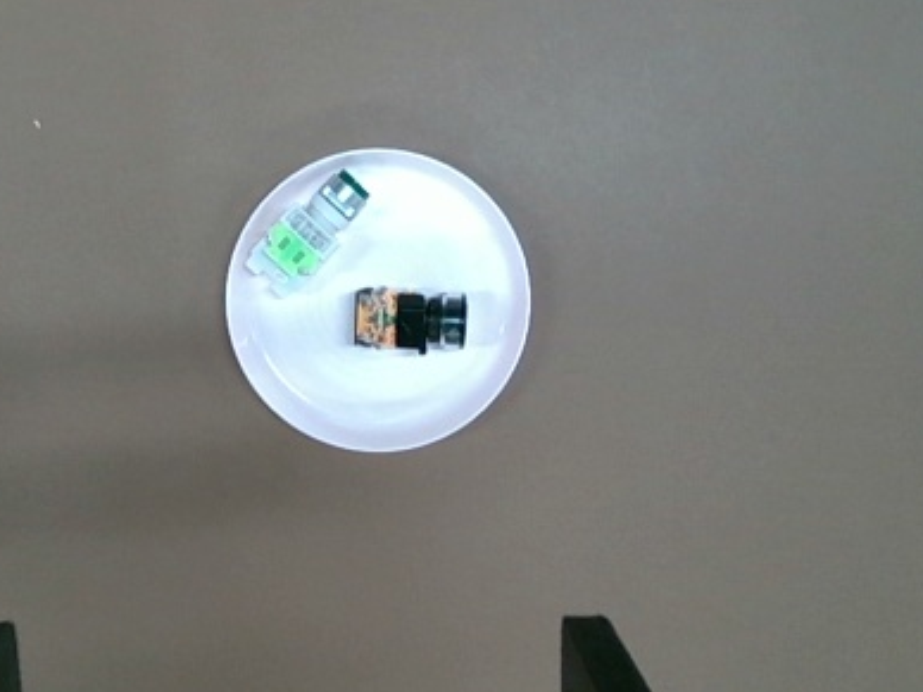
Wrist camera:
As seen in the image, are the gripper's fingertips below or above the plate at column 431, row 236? below
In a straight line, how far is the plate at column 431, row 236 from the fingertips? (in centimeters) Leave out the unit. 42.0
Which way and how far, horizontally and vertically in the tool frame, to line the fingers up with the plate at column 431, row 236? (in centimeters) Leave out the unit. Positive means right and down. 6.5, -5.2
